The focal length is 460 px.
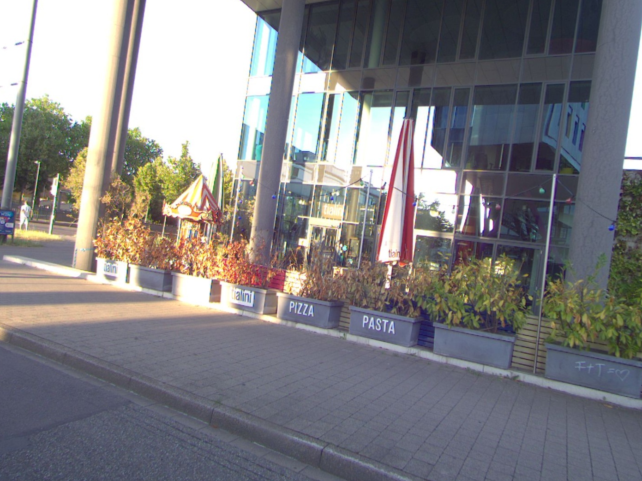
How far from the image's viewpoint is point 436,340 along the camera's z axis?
268 inches

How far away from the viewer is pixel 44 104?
217ft

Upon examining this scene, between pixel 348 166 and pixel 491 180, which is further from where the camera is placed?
pixel 348 166

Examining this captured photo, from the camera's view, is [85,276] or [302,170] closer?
[85,276]

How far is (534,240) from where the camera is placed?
1380 centimetres

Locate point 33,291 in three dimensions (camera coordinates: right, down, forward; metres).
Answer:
(-5.00, 0.86, 7.75)

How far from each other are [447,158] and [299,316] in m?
9.73

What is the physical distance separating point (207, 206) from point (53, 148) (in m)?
58.3

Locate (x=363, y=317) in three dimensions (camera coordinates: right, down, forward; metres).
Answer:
(0.62, 1.11, 6.82)

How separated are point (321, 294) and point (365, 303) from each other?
0.74m

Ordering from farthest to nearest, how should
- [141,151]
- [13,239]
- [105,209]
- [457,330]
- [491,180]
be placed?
[141,151] → [13,239] → [491,180] → [105,209] → [457,330]

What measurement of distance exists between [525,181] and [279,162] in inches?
299

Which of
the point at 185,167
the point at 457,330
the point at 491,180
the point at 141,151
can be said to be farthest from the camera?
the point at 141,151

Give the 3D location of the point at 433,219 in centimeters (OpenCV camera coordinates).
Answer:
(1865, -333, 7649)

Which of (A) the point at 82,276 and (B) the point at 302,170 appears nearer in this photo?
(A) the point at 82,276

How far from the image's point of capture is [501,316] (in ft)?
19.7

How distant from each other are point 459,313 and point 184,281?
503 cm

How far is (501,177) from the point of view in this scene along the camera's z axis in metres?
14.3

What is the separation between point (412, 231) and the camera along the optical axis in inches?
422

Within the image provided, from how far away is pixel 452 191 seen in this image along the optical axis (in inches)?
590

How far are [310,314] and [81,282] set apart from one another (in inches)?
221

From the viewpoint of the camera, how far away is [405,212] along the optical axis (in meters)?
10.7

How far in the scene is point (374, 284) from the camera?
711cm
